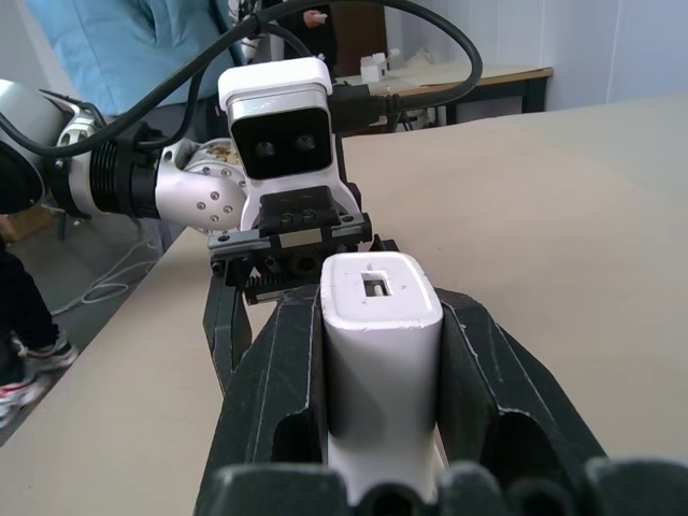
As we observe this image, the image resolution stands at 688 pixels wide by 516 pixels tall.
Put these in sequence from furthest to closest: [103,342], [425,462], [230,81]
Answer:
[103,342]
[230,81]
[425,462]

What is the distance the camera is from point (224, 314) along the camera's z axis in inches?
6.22

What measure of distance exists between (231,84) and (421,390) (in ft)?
0.456

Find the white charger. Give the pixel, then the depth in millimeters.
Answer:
(382, 323), 73 millimeters

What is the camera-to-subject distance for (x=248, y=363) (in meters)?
0.065

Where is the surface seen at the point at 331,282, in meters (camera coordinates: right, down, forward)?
(-0.001, 0.005, 0.087)

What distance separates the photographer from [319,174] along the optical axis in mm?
196

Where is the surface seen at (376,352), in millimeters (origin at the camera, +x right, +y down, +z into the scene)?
(7, 17, 74)

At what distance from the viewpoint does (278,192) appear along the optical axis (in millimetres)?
197

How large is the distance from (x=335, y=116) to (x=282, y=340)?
138 millimetres

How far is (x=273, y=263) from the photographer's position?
182mm

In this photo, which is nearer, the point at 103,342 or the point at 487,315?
the point at 487,315

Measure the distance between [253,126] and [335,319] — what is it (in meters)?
0.116

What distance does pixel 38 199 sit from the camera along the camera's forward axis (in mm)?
283

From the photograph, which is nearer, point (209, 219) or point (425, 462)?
point (425, 462)

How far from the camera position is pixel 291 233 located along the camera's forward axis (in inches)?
6.92

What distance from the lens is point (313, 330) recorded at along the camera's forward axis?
0.237 ft

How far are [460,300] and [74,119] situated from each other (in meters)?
0.310
